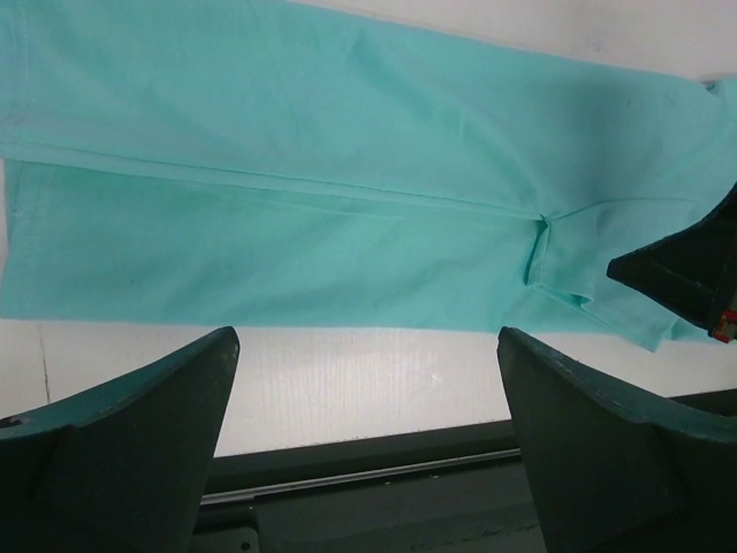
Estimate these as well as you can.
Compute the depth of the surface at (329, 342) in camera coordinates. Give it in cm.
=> 32.1
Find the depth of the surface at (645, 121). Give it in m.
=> 0.356
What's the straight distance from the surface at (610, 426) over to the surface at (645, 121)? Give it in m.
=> 0.362
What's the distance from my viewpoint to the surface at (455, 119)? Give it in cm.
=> 31.5
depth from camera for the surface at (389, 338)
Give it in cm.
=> 33.3
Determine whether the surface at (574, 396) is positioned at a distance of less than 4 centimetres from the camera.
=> No
